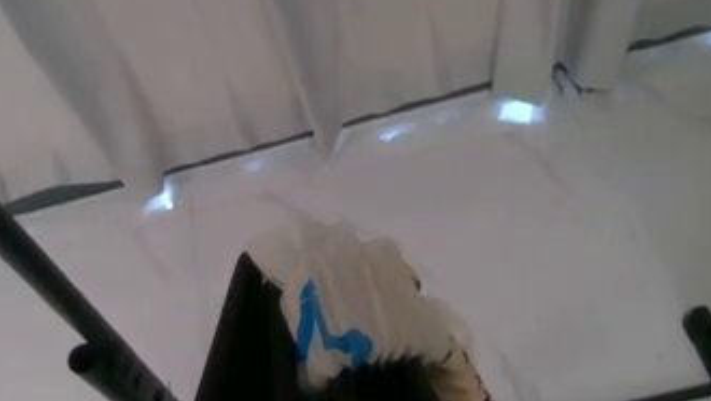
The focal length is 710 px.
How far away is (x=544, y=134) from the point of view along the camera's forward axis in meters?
1.48

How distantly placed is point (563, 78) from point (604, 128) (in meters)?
0.14

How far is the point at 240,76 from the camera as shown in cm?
136.7

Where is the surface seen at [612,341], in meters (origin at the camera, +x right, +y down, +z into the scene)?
(0.419, 0.237, 1.223)

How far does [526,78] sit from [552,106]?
0.09 m

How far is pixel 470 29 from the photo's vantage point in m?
1.43

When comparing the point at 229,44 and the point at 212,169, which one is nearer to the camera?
the point at 229,44

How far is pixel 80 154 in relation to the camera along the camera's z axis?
142.5 cm

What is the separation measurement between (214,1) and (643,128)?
2.774 ft

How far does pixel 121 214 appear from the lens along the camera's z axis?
1485 millimetres

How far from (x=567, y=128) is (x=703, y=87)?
0.26 meters

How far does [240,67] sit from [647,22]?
2.621ft

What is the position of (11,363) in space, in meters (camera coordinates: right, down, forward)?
(-0.692, 0.326, 1.305)

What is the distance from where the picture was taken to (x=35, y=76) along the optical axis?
1207mm

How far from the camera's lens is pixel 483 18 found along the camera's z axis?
1414 mm

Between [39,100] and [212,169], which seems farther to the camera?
[212,169]

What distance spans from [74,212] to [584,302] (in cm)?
105.3

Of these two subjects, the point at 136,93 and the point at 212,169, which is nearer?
the point at 136,93

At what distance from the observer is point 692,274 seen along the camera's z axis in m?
1.28

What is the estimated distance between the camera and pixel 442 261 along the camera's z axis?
1340 mm

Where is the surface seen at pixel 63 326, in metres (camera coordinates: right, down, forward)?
(-0.592, 0.255, 1.340)
